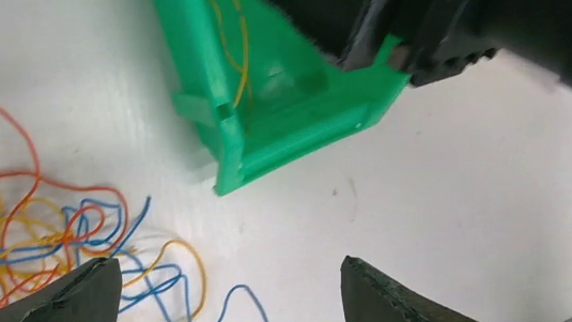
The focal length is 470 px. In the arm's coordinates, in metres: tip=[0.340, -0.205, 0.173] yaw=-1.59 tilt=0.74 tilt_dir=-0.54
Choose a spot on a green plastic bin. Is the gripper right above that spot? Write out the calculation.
Green plastic bin: pixel (308, 105)
Going straight down, the gripper lands at: (125, 183)
Gap right in the picture ≈ 0.117 m
Gap up in the picture ≈ 0.046 m
Picture right, in the arm's axes = (cos(yaw), sin(yaw)) = (cos(-1.59), sin(-1.59)) = (-0.019, -1.000)
Picture up, in the arm's axes = (-sin(yaw), cos(yaw)) = (1.000, -0.019)
Move = gap right · picture right + gap up · picture up = 0.117 · (-0.019, -1.000) + 0.046 · (1.000, -0.019) = (0.044, -0.118) m
New position = tip + move = (0.340, -0.205) + (0.044, -0.118) = (0.384, -0.323) m
Distance to move = √(0.044² + (-0.118)²) = 0.126 m
Lined up (within 0.02 m)? 0.126 ≥ 0.02, so no
